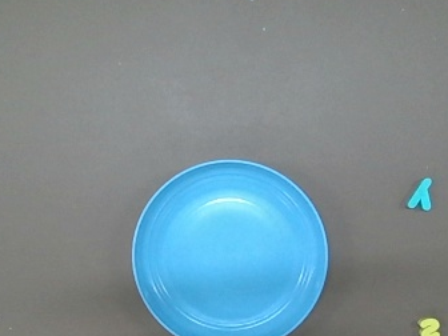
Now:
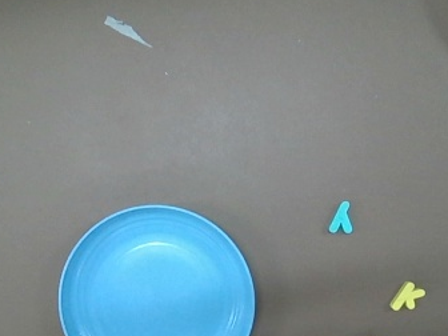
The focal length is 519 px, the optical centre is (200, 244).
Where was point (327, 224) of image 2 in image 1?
[406, 199]
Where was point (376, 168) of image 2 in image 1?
out of view
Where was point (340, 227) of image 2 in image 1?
[419, 203]
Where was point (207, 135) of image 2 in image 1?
[298, 96]
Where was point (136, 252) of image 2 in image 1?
[213, 206]
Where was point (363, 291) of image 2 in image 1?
[433, 269]
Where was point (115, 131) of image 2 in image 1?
[206, 82]
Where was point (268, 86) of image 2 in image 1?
[366, 53]
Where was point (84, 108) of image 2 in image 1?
[177, 56]
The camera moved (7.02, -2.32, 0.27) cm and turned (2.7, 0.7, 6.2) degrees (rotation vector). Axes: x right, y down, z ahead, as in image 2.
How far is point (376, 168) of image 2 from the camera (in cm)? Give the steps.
In image 1: out of view, so can't triangulate
Depth by eye ≈ 52.7 cm
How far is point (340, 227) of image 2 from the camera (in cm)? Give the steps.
In image 1: (419, 203)
Lens distortion: small
Without the rotation = (419, 203) rotated by (-2.7, -0.7, -6.2) degrees = (406, 205)
Shift in x = 406 - 340 = 66 px
Pixels from centre = 406 - 200 = 206 px
Depth = (focal length * move right - pixels from centre * move ahead) / shift = (519 * 7.02 - 206 * 0.27) / 66 = (3643.38 - 55.62) / 66 = 3587.76 / 66 = 54.4 cm
